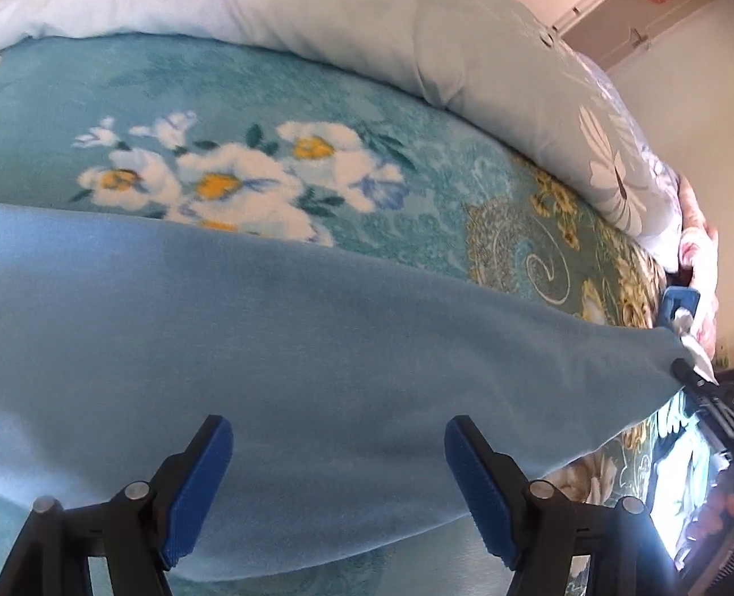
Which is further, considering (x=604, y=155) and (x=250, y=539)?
(x=604, y=155)

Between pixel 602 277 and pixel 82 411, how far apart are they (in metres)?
0.51

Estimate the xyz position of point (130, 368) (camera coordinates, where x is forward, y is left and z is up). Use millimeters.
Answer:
(132, 109, -31)

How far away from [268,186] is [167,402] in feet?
0.47

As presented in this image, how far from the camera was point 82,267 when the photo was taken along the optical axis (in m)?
0.14

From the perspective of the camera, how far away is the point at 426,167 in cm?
27.6

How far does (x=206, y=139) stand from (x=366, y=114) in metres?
0.13

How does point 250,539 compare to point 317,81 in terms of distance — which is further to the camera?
point 317,81

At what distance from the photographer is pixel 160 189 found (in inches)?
6.99

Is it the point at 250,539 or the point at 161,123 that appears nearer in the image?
the point at 250,539

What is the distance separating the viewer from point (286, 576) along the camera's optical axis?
0.447ft

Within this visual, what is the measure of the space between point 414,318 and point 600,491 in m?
0.30

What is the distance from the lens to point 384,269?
20.2cm

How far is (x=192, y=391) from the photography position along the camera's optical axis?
0.466 feet

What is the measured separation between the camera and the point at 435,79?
278 mm

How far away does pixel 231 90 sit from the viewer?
8.68 inches

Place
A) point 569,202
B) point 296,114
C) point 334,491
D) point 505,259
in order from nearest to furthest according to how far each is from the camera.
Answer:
point 334,491 → point 296,114 → point 505,259 → point 569,202

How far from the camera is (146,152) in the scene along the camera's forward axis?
179mm

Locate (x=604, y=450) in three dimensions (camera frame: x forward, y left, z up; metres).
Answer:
(0.282, -0.259, -0.153)

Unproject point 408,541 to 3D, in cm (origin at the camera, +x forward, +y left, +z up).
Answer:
(17.2, -2.9, -14.5)

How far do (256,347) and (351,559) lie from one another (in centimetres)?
13.0

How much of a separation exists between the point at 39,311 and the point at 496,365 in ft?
0.90

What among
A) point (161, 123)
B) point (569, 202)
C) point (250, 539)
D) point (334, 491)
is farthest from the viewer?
point (569, 202)
